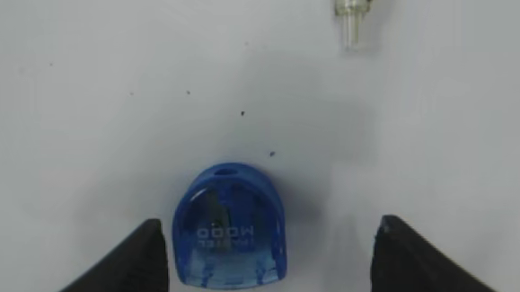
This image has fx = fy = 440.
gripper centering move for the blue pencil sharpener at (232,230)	left: 0.011 meters, then down: 0.011 meters
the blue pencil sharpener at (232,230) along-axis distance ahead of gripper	0.014 meters
